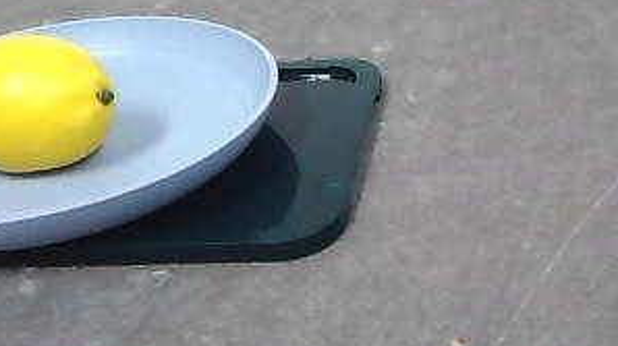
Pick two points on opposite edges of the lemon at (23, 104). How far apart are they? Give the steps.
Actual span: about 5.7 cm
Edge pixels: (23, 34), (23, 170)
Apparent span = 170 - 34 = 136 px
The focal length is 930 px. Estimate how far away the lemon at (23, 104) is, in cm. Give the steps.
Depth = focal length * actual span / apparent span = 930 * 5.7 / 136 = 39.0 cm
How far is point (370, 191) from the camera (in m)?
0.40
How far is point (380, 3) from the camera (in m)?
0.57
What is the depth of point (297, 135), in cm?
43.2
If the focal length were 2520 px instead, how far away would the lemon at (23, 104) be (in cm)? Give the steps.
Depth = focal length * actual span / apparent span = 2520 * 5.7 / 136 = 105.6 cm
